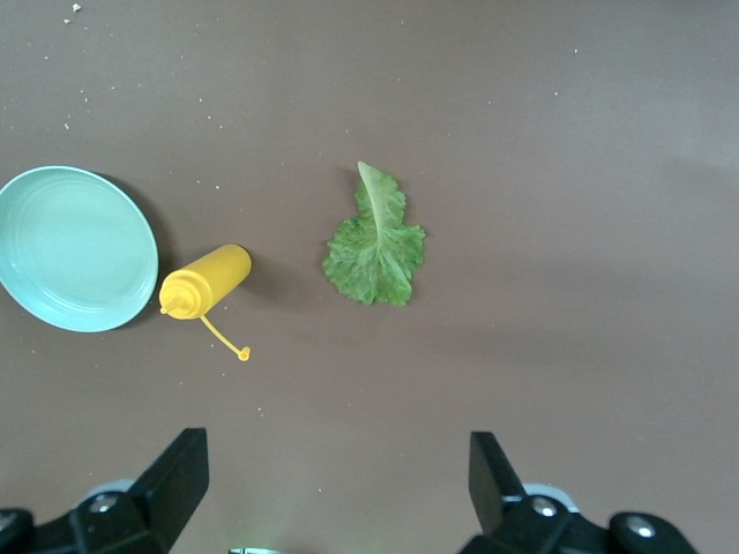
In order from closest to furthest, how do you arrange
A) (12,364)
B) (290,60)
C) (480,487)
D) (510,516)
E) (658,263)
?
(510,516), (480,487), (290,60), (658,263), (12,364)

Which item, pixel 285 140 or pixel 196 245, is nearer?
pixel 285 140

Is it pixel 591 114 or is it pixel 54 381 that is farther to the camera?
pixel 54 381

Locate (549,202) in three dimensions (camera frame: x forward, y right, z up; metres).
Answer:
(0.519, 0.206, 0.089)

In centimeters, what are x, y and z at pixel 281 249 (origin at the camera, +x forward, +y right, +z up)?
(53.9, -11.0, 3.5)

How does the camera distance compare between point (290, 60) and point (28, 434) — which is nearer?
point (290, 60)

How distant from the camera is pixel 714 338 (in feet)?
1.85

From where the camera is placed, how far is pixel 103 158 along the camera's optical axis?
51.2cm

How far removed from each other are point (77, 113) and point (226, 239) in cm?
21.3

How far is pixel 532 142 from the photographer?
0.50 metres

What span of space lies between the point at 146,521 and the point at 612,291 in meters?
0.56

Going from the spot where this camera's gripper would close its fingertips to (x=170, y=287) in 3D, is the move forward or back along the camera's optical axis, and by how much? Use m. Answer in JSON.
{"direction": "forward", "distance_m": 0.233}

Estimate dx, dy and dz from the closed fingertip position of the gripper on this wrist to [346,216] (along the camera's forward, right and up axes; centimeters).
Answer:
(36.3, -1.9, 13.4)

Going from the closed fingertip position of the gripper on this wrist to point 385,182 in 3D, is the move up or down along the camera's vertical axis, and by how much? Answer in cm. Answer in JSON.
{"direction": "up", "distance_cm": 16.6}

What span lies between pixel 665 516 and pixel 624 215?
45.6cm

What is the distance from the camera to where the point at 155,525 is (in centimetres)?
11.4

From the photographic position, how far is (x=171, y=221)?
531 mm

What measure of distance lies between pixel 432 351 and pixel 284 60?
382mm

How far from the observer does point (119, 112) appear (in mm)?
497

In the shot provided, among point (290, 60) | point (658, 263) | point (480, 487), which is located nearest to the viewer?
point (480, 487)

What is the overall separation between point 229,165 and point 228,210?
0.05 meters

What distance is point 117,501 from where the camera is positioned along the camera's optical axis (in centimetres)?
10.8

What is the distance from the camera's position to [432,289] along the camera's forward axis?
550mm

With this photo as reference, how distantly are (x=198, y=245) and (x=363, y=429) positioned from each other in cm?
32.3

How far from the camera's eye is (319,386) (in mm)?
589

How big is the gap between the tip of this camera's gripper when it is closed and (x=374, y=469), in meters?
0.51

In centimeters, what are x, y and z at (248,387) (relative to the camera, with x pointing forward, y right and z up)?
(59.2, -16.4, -14.3)
